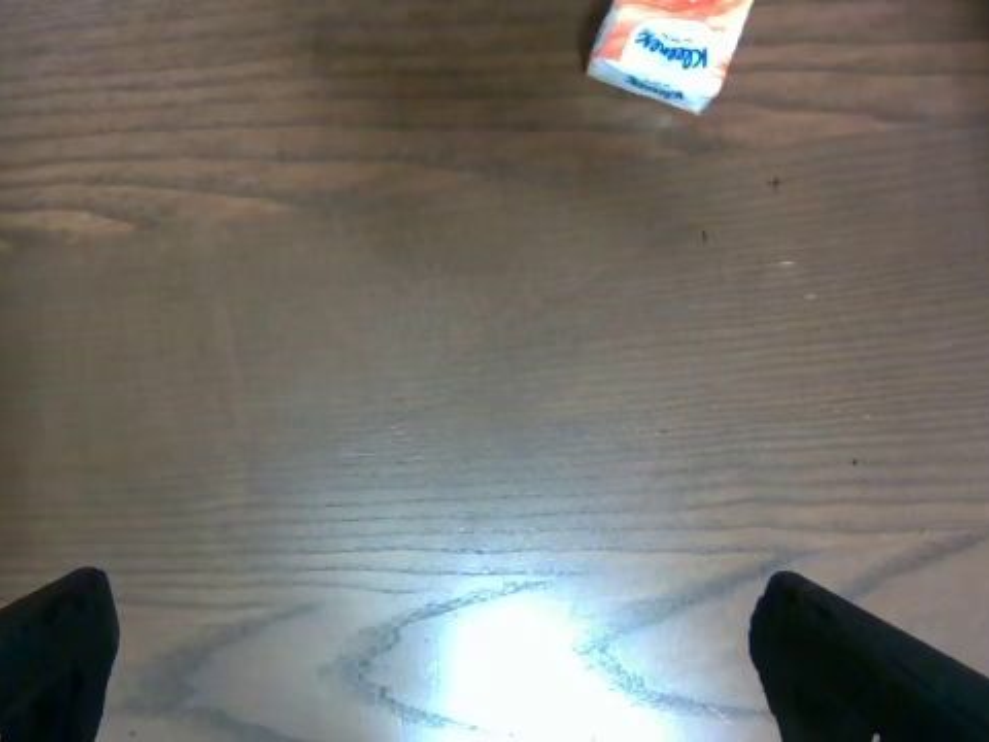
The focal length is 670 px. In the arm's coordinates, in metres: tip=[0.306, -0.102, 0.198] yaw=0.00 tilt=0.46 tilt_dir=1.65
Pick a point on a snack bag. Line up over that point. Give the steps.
Snack bag: pixel (664, 48)
Spot straight below the gripper: (445, 447)
Offset right in the image ≈ 0.086 m
Offset up in the image ≈ 0.166 m
Image right, in the arm's axes = (cos(yaw), sin(yaw)) = (cos(0.00), sin(0.00)) = (1.000, 0.000)
Image up, in the arm's axes = (-sin(yaw), cos(yaw)) = (0.000, 1.000)
Move = offset right × image right + offset up × image up = 0.086 × (1.000, 0.000) + 0.166 × (0.000, 1.000) = (0.086, 0.166) m
Goal = tip + move = (0.306, -0.102) + (0.086, 0.166) = (0.392, 0.064) m
Length of the move = √(0.086² + 0.166²) = 0.187 m
Lined up to begin with (within 0.02 m)? 0.187 ≥ 0.02, so no
